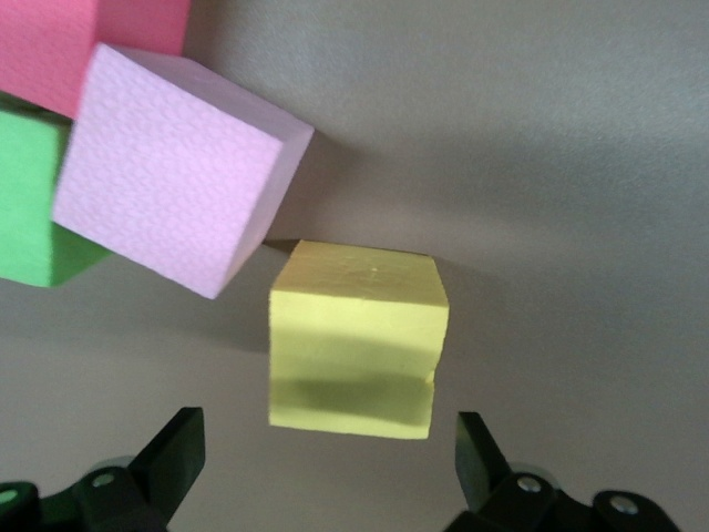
Which is nearer to us in this shot, the surface at (408,427) or the surface at (390,208)?
The closer one is the surface at (408,427).
Can you see whether the surface at (628,30) or the surface at (587,413) is farther from the camera?
The surface at (587,413), I'd say.
what is distance of the surface at (665,221) to the camera
Roughly 19.0 cm.
Which is closer to where the photo was taken from, the surface at (259,457) or the surface at (536,47)?
The surface at (536,47) is nearer the lens.
How much distance lies between the surface at (408,427) and the surface at (390,208), point to point?
The distance is about 9.4 cm.
